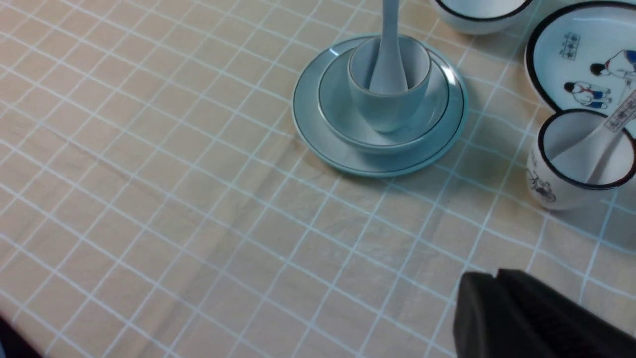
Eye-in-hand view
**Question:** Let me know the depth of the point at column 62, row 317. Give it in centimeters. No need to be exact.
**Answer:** 41 centimeters

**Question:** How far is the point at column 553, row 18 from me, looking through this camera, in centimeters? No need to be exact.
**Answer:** 50 centimeters

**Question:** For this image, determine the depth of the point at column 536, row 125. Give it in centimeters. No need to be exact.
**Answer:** 47 centimeters

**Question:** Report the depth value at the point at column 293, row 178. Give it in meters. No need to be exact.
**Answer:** 0.46 meters

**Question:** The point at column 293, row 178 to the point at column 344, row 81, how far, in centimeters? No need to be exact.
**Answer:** 11 centimeters

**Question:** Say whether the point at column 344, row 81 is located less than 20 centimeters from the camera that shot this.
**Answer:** no

